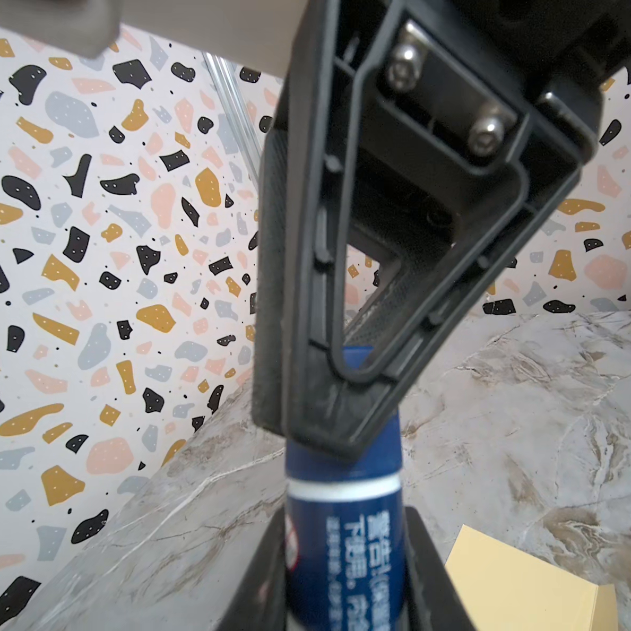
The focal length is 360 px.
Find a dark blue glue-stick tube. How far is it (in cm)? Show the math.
Location: (343, 506)
Endpoints: (285, 524), (403, 521)
Size in pixels = √((403 − 285)² + (524 − 521)²) = 118 px
Physical size ≈ 2.4 cm
Depth = focal length × physical size ÷ size in pixels = 360 × 2.4 ÷ 118 = 7.3 cm
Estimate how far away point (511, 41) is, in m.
0.074
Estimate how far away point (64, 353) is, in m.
0.484
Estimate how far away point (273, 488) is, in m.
0.457
